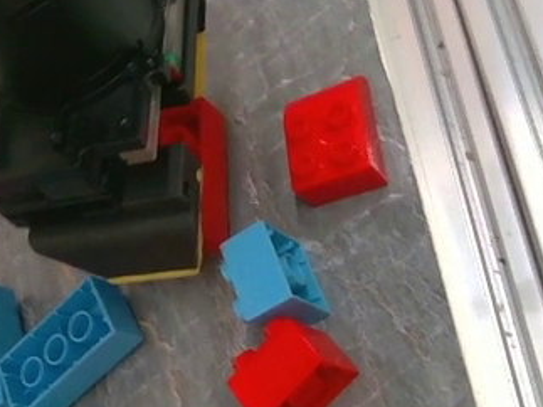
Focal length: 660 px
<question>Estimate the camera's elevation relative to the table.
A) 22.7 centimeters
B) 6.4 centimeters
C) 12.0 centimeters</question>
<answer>A)</answer>
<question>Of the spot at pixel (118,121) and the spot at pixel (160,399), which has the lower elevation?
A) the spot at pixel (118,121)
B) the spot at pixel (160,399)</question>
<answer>B)</answer>
